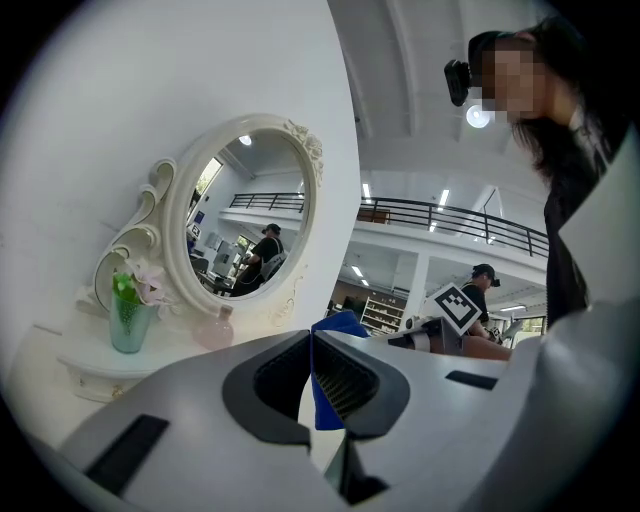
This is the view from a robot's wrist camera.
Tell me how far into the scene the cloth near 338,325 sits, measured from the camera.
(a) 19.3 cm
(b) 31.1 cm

a

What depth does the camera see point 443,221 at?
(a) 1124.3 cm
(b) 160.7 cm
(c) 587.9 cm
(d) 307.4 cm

d

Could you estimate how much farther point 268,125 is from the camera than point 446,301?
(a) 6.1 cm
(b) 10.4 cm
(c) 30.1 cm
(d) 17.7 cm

d

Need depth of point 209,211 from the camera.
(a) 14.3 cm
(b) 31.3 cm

b

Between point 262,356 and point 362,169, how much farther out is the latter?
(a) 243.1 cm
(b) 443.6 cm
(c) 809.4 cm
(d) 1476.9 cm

b

